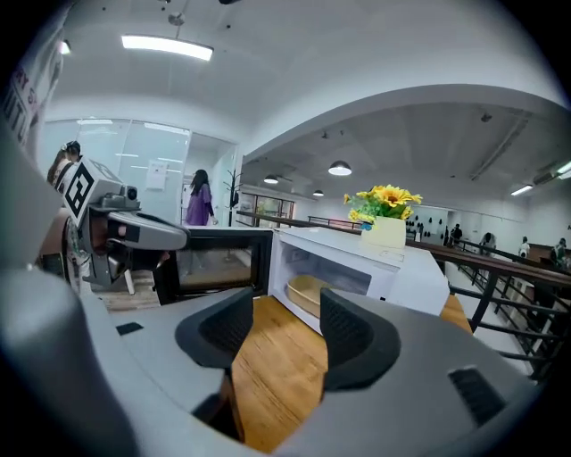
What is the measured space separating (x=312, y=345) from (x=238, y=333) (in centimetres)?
32.1

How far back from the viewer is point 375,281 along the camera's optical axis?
20.5 cm

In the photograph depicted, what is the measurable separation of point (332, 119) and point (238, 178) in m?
1.93

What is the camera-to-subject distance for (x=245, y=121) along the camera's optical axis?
240.6 centimetres

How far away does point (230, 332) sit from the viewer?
0.210 ft

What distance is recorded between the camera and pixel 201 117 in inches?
75.95

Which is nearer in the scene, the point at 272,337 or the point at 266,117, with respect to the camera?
the point at 272,337

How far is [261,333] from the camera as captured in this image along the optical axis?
0.974 ft

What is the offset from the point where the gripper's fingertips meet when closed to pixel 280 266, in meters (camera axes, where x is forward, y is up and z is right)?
(0.341, -0.084, -0.012)

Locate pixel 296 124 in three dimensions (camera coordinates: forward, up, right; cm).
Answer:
(145.1, 126.3, 13.1)

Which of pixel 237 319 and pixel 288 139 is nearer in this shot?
pixel 237 319

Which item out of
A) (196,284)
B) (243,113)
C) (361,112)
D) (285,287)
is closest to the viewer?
(196,284)

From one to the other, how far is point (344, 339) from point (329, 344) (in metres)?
0.02

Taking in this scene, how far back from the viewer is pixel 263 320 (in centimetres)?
34.2

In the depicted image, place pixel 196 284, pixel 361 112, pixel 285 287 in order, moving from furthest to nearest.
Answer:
1. pixel 361 112
2. pixel 285 287
3. pixel 196 284

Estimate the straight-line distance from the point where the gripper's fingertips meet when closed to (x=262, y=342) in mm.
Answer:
289

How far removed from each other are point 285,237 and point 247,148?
2.79 metres

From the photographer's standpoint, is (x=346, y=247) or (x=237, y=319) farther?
(x=346, y=247)

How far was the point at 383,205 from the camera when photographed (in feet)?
0.94

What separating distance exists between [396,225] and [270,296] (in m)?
0.45

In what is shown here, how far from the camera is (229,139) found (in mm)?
2328

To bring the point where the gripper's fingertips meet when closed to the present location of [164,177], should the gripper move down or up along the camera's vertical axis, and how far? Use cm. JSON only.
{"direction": "up", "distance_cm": 97.4}

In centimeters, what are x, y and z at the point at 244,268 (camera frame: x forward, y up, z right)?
(40.6, -13.3, -13.3)

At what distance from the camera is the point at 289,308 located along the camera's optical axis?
1.272 ft

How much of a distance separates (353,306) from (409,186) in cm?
541.9

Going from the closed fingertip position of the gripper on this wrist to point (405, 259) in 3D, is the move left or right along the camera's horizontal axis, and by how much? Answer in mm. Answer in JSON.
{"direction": "right", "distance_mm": 242}

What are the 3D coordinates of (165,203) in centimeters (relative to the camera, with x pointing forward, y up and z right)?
(205.3, 43.6, -229.4)
